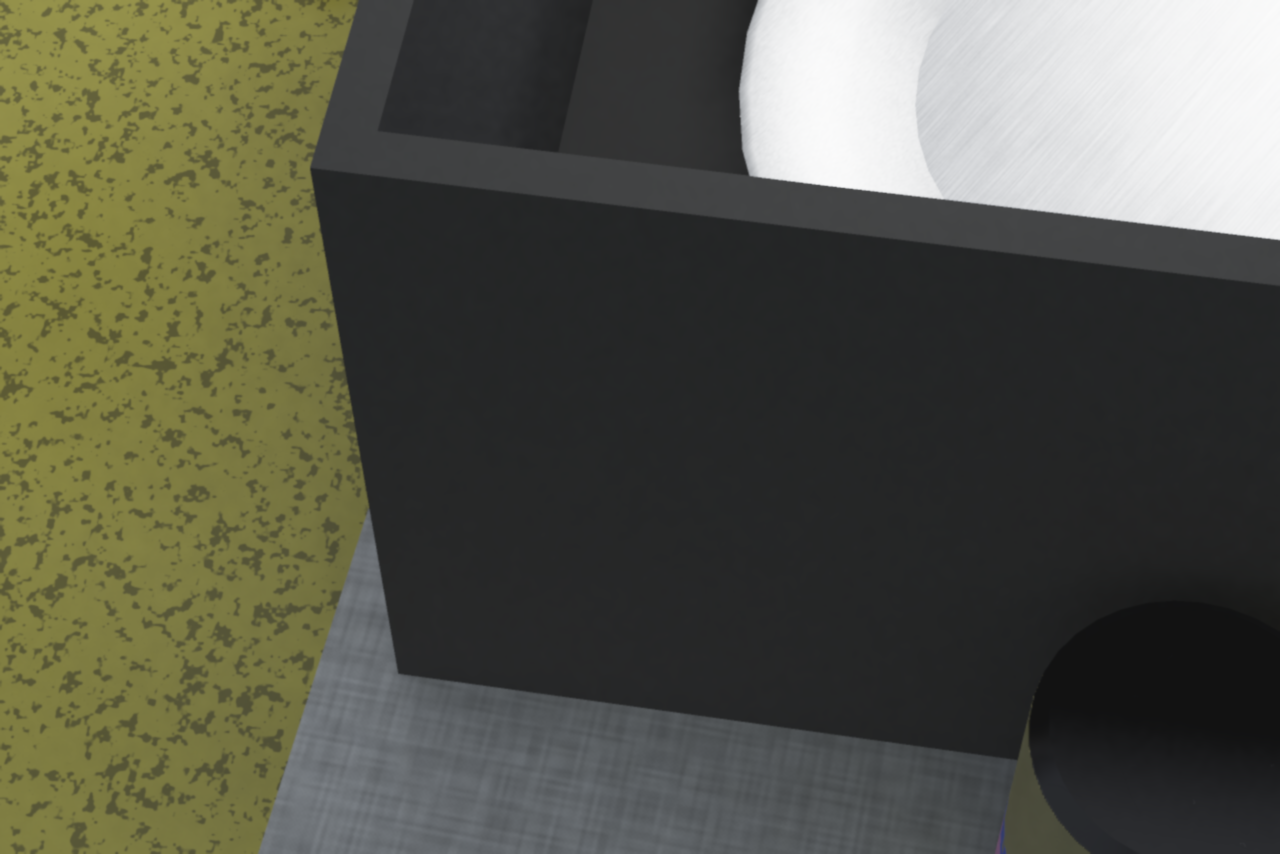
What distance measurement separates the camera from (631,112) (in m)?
0.842

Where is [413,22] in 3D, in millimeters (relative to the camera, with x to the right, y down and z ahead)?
(-49, -88, 581)

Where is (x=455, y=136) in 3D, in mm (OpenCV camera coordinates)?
(-45, -71, 650)

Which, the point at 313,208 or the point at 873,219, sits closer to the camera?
the point at 873,219

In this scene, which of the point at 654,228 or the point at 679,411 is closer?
the point at 654,228

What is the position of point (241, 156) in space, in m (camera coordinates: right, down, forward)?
(-0.125, -0.085, 0.838)

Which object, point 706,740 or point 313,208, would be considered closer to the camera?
point 706,740

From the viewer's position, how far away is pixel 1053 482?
60.5cm

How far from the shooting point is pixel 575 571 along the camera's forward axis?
0.673m

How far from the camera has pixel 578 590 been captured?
68.1cm

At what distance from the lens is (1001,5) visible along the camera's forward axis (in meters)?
0.765

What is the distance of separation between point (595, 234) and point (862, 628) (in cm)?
16.3

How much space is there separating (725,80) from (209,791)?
0.935 ft

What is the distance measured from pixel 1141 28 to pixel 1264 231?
7.4cm

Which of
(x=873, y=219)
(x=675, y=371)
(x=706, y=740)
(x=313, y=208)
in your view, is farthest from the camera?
(x=313, y=208)

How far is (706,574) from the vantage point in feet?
2.178

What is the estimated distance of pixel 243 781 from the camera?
71.8 centimetres

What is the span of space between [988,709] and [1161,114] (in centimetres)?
17.3

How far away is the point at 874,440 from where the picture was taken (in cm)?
60.3

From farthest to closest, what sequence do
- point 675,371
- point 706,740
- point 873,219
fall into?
point 706,740, point 675,371, point 873,219

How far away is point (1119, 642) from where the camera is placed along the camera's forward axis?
2.015ft

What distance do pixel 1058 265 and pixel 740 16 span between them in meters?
0.344

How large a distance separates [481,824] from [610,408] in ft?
0.504
